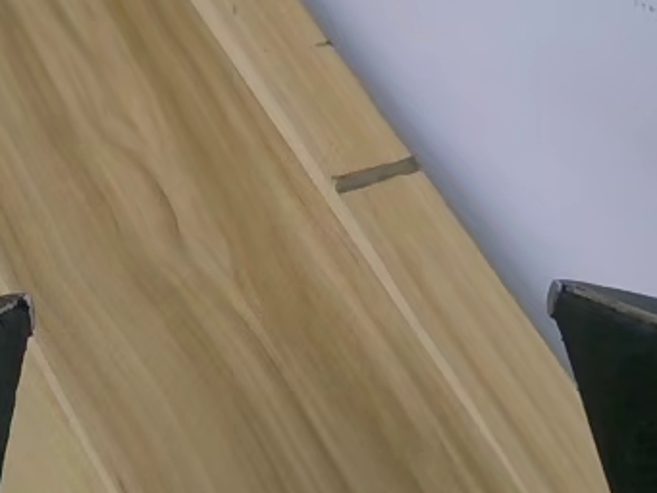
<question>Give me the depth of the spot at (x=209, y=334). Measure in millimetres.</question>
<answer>282</answer>
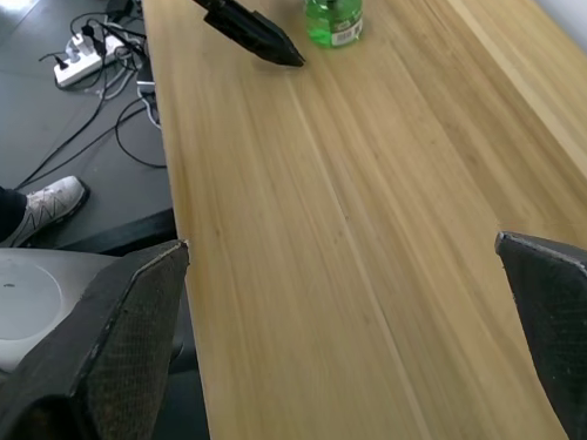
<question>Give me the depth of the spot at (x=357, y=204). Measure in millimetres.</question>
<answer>298</answer>
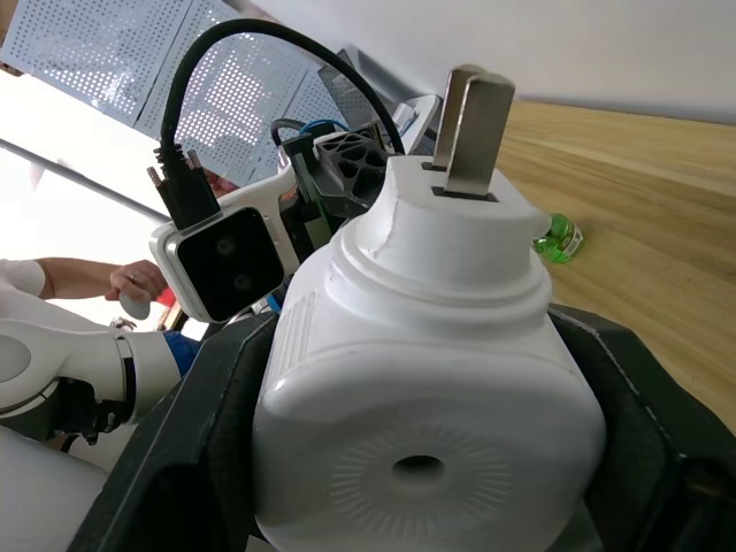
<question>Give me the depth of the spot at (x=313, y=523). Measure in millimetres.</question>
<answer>77</answer>
